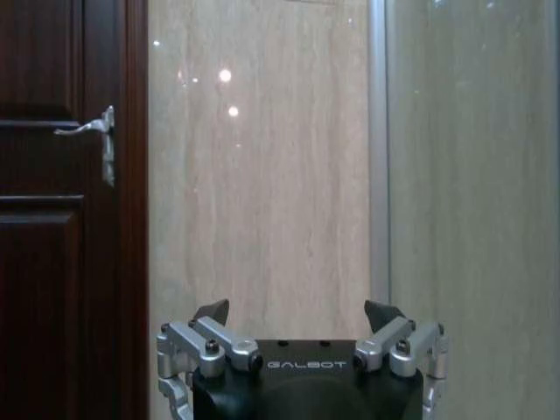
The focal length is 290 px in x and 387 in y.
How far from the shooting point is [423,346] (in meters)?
0.14

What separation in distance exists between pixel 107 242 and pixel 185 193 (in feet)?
0.84

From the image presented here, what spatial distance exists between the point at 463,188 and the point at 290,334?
20.04 inches

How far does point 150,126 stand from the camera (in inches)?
25.40

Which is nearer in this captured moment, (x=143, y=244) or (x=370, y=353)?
(x=370, y=353)

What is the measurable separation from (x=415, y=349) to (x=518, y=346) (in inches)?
32.54

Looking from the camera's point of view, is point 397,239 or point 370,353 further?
point 397,239

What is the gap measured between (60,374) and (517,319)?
3.835ft

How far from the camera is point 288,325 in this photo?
68.4 cm

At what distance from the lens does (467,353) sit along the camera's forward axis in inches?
27.94

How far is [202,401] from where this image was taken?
12.7cm

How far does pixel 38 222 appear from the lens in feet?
2.34

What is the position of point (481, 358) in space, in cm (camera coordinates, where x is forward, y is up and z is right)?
(71.4, -26.7, 50.2)

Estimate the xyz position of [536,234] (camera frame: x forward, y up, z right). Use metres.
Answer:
(0.736, -0.034, 0.660)

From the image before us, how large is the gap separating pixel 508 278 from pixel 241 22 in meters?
0.82

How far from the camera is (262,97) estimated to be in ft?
2.23

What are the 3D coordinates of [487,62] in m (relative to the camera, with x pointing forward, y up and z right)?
(0.721, 0.294, 0.523)

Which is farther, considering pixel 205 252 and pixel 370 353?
pixel 205 252

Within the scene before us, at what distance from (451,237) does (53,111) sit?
1027 millimetres

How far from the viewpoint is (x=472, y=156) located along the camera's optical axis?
28.18 inches

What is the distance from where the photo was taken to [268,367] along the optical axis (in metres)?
0.14
